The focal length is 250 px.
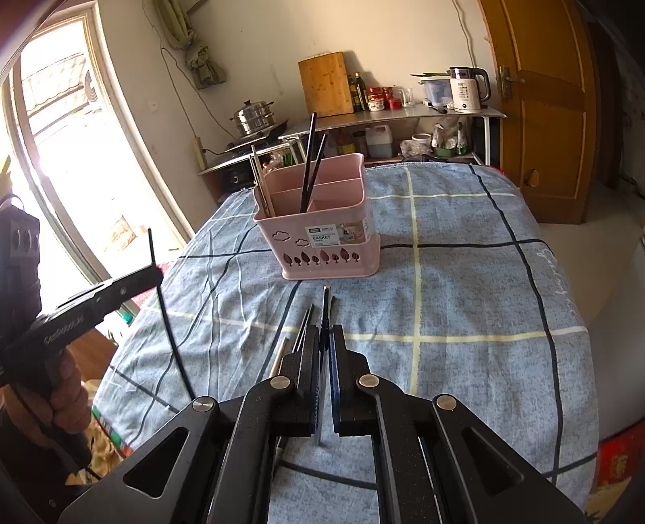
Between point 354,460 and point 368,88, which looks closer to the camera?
point 354,460

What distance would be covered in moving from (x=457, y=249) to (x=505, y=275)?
84 mm

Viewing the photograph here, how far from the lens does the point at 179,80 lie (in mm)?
1100

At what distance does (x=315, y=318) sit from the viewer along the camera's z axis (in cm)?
30.8

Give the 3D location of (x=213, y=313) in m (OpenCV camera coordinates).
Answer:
(-0.171, 0.068, 0.365)

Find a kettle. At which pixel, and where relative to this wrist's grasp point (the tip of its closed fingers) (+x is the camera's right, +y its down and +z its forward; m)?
(467, 89), offset (0.674, -0.871, 0.628)

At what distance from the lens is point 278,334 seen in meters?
0.305

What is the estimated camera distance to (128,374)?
0.314 m

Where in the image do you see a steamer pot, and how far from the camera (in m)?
(253, 116), 1.271 m

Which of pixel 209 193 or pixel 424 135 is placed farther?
pixel 209 193

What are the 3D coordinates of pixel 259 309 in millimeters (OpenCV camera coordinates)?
(-88, 55, 343)

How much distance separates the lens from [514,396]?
0.524 feet

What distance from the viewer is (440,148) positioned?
4.094 feet

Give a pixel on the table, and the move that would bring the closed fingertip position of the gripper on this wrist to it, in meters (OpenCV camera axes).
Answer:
(463, 282), offset (0.174, -0.022, 0.141)

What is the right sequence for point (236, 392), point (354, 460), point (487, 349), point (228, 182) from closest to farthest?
point (354, 460) < point (487, 349) < point (236, 392) < point (228, 182)

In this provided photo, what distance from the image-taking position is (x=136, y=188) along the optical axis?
126.5 cm

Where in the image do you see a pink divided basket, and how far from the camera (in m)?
(323, 226), 0.296 m

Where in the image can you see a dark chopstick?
(326, 303)

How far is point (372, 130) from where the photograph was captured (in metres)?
1.343

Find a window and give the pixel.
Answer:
[61, 142]

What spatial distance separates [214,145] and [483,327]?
74.19 inches

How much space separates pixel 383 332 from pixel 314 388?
0.201 metres

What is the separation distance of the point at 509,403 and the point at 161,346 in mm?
486
